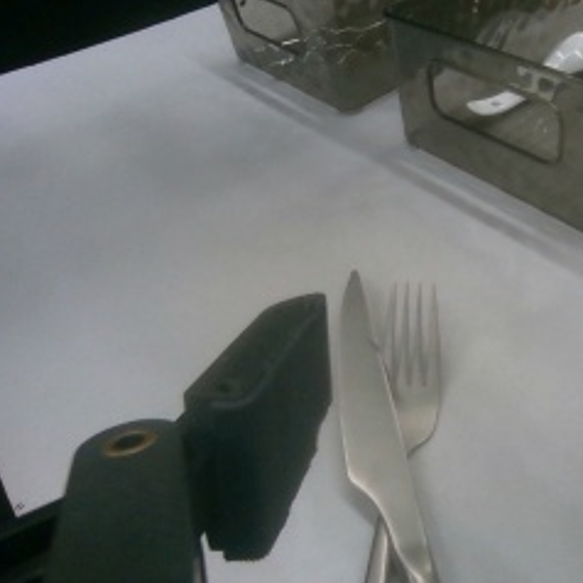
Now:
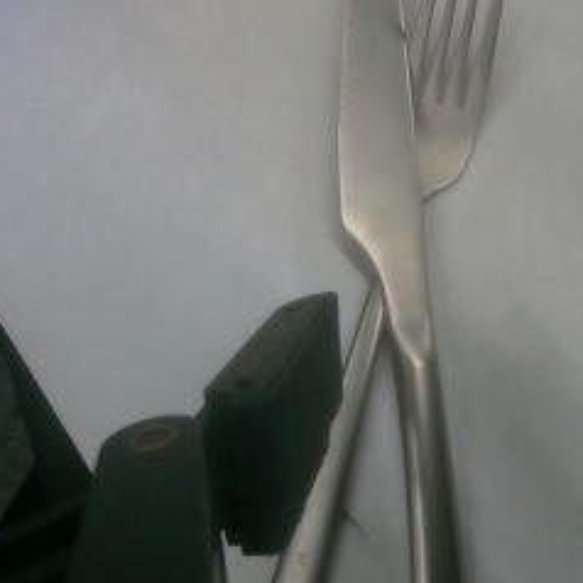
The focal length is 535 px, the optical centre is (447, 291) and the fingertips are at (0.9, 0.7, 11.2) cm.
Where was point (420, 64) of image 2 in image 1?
[391, 364]
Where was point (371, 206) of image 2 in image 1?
[369, 461]
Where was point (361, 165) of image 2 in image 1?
[359, 436]
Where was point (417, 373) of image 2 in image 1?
out of view
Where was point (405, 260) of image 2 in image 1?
[400, 497]
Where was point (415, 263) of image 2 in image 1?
[408, 499]
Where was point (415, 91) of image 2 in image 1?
[390, 381]
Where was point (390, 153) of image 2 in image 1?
[379, 423]
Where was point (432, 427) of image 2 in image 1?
out of view
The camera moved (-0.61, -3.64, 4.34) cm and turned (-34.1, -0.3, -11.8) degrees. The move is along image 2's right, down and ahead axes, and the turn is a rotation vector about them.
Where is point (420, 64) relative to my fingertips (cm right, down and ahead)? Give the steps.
In image 1: (391, 364)
Lens distortion: small
With the camera's turn undone = (391, 364) rotated by (34.1, 0.3, 11.8) degrees = (409, 14)
Shift in y = 14 - 64 = -50 px
Pixels from centre = 14 - 291 = -277 px
Depth = (focal length × move down - pixels from centre × move ahead) / shift = (535 × (-3.64) - (-277) × 4.34) / (-50) = (-1947.4 - (-1202.18)) / (-50) = -745.22 / (-50) = 14.9 cm
Right of the camera = (x - centre x) × depth / focal length = (420 - 447) × 14.9 / 535 = -0.8 cm
Down from the camera = (y - centre y) × depth / focal length = (64 - 291) × 14.9 / 535 = -6.3 cm
Offset = (right, down, depth) - fingertips = (-0.8, -6.3, 14.9) - (0.9, 0.7, 11.2) = (-1.7, -7.0, 3.7) cm
Between the fingers? no
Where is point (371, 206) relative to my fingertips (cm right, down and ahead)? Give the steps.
In image 1: (369, 461)
Lens distortion: small
With the camera's turn undone = (369, 461) rotated by (34.1, 0.3, 11.8) degrees = (372, 115)
Shift in y = 115 - 206 = -91 px
Pixels from centre = 115 - 291 = -176 px
Depth = (focal length × move down - pixels from centre × move ahead) / shift = (535 × (-3.64) - (-176) × 4.34) / (-91) = (-1947.4 - (-763.84)) / (-91) = -1183.56 / (-91) = 13.0 cm
Right of the camera = (x - centre x) × depth / focal length = (371 - 447) × 13.0 / 535 = -1.8 cm
Down from the camera = (y - centre y) × depth / focal length = (206 - 291) × 13.0 / 535 = -2.1 cm
Offset = (right, down, depth) - fingertips = (-1.8, -2.1, 13.0) - (0.9, 0.7, 11.2) = (-2.7, -2.8, 1.8) cm
Between the fingers? no
